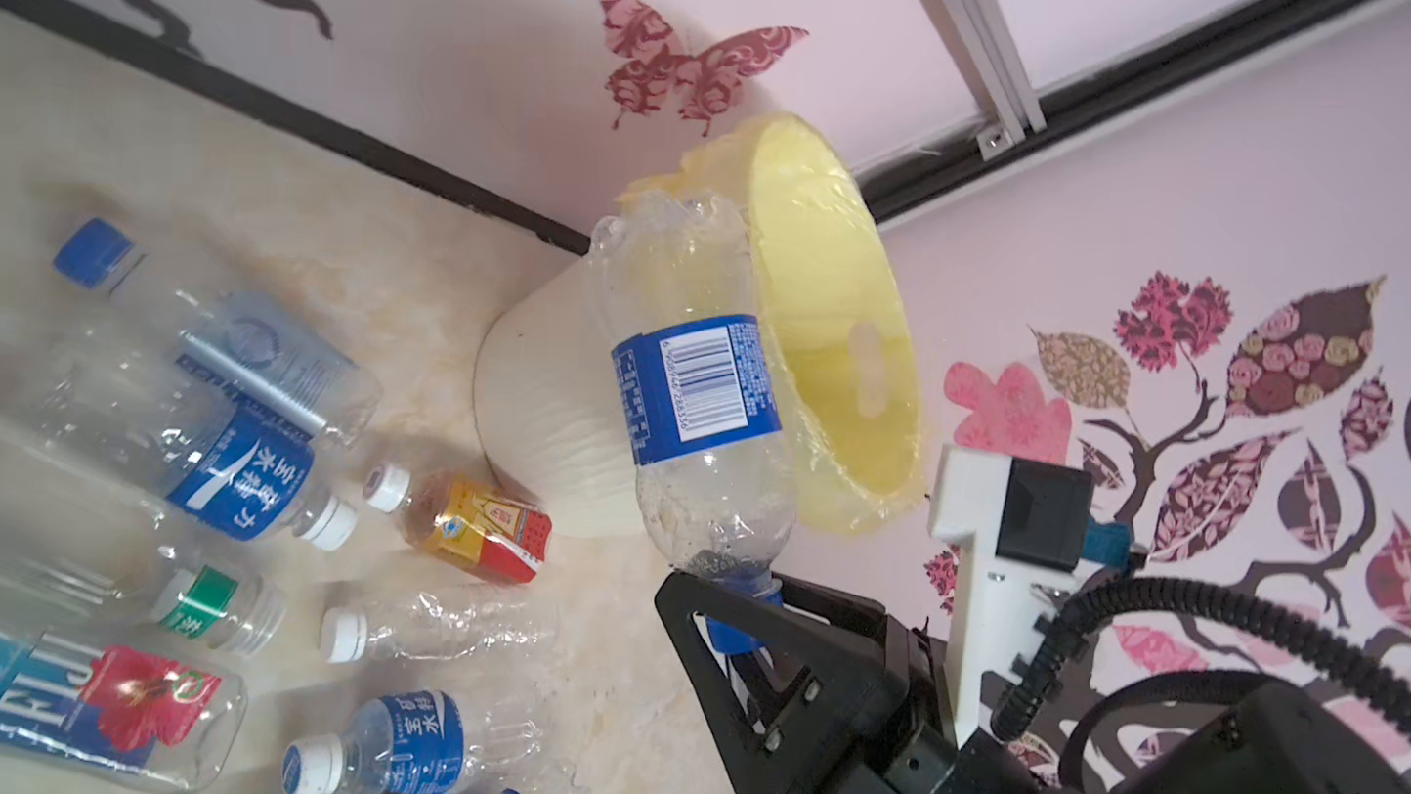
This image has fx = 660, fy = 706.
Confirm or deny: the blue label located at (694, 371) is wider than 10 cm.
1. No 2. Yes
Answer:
1
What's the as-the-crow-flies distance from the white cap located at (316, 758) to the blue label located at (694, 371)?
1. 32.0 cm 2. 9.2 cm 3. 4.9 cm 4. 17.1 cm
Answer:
1
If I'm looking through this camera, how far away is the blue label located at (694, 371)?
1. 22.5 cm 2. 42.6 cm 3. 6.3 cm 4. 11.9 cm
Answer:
1
